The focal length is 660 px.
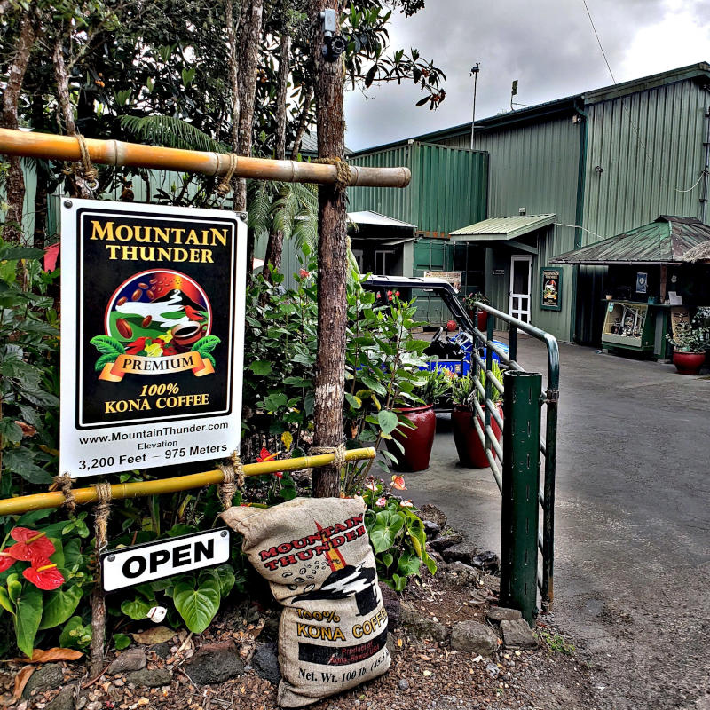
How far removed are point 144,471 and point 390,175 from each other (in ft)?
5.66

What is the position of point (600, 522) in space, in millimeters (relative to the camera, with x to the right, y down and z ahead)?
(1870, 1275, 5027)

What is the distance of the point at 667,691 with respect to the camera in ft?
9.44

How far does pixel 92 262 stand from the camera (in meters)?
2.31

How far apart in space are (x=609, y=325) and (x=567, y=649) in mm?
13254

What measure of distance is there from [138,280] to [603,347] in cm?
1471

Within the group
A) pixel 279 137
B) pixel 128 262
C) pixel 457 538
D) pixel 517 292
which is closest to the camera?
pixel 128 262

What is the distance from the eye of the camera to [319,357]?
2.99m

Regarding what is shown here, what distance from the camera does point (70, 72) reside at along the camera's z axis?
6246 millimetres

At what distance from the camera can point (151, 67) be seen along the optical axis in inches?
280

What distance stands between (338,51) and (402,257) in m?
16.3

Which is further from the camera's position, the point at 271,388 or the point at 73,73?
the point at 73,73

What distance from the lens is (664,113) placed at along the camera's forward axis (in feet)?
51.3

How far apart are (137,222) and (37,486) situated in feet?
4.33

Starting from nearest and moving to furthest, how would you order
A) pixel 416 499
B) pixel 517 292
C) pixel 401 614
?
pixel 401 614 < pixel 416 499 < pixel 517 292

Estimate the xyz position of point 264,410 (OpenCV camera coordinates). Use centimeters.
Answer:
(-52, 32, 379)

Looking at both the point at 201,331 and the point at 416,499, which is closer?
the point at 201,331

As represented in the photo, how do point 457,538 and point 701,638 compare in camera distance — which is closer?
point 701,638

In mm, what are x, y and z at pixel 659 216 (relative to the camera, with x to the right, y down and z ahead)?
(7155, -3260, 15484)

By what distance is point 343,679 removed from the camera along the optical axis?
2580mm

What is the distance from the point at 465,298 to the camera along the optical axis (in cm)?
1831

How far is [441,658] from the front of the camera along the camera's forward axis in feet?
9.59

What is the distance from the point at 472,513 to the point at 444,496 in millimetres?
444
